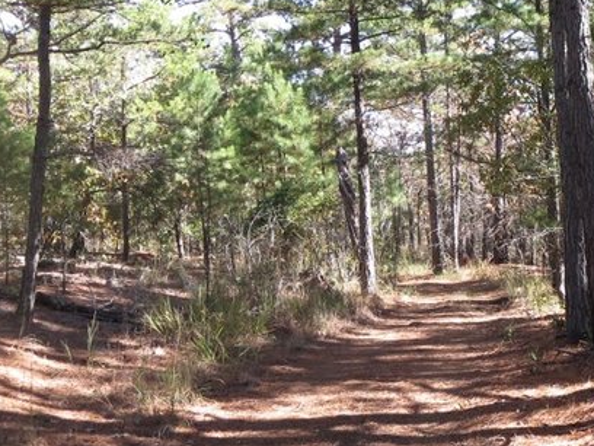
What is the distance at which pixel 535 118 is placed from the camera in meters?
11.7

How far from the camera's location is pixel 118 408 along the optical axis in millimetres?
7265

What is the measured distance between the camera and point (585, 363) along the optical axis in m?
7.33

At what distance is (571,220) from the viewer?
27.0 feet

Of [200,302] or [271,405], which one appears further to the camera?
[200,302]

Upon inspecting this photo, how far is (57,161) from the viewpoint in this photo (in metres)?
18.7

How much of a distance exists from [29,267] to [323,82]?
957 centimetres

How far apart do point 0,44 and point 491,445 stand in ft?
66.7

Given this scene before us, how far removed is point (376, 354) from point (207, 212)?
9679mm

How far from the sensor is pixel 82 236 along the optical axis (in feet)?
65.1

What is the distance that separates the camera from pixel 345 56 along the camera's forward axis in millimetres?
16429

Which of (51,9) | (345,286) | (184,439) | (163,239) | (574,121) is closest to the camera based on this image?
(184,439)

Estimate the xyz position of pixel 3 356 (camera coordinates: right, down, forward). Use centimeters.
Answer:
(-319, 146, 857)

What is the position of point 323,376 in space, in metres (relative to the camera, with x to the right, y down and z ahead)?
(0.34, 1.84, 8.81)

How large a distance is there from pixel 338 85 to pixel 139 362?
10134mm

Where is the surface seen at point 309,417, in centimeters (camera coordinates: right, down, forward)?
(13, 185, 702)

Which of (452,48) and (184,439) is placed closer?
(184,439)

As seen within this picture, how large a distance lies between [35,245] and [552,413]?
6670mm

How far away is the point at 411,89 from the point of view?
18004 mm

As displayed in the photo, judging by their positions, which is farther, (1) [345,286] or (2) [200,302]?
(1) [345,286]

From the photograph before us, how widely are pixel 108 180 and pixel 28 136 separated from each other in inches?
117

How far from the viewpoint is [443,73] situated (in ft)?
57.1

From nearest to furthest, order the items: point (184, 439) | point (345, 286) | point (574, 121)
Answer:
point (184, 439) → point (574, 121) → point (345, 286)
